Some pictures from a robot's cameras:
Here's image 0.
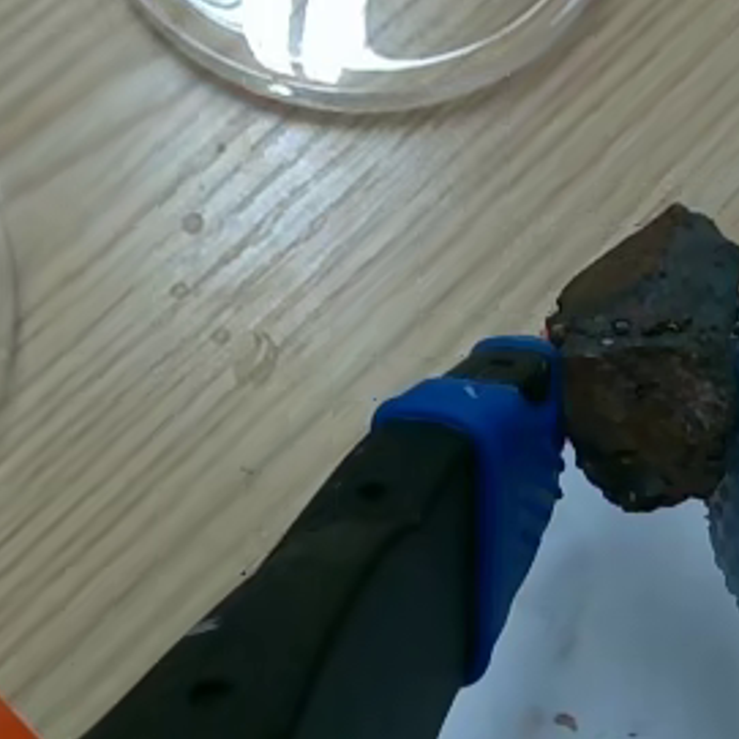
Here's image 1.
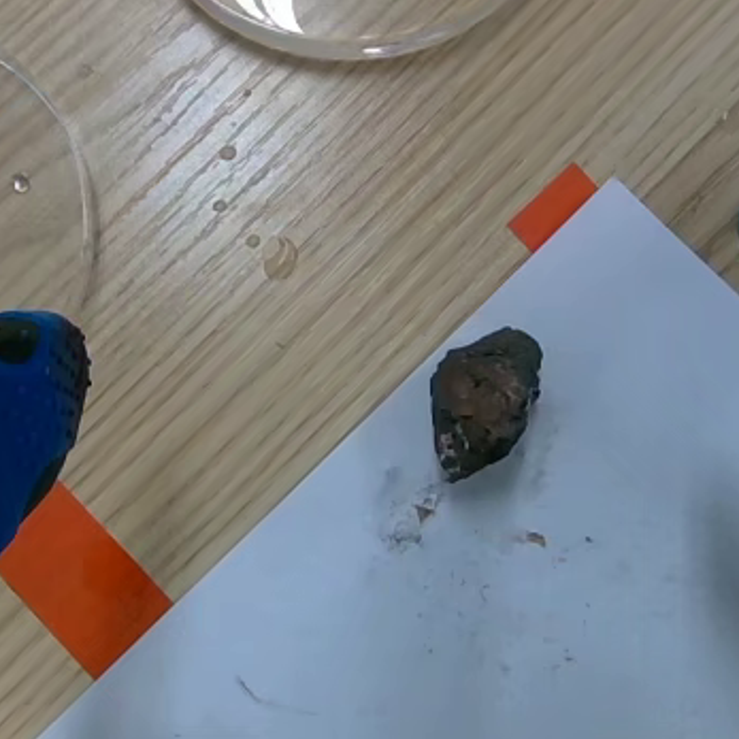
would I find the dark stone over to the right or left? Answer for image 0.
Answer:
right
